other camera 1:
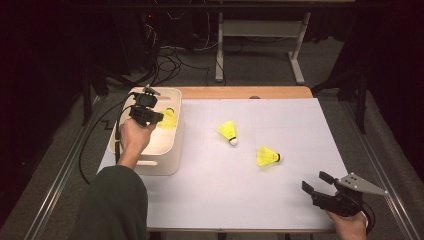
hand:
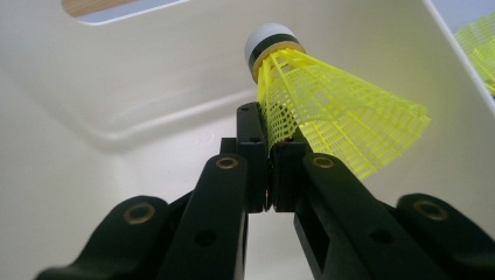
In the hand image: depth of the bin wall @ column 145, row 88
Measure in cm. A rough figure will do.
Roughly 21 centimetres
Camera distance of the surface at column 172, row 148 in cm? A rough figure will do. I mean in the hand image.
Roughly 22 centimetres
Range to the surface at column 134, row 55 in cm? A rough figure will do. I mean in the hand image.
Roughly 17 centimetres
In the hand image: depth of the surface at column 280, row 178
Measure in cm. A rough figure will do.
Roughly 9 centimetres
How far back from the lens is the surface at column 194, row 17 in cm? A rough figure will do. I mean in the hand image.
Roughly 16 centimetres
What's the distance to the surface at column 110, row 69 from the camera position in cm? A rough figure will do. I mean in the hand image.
Roughly 18 centimetres
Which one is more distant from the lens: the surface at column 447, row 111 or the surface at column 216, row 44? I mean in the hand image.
The surface at column 447, row 111
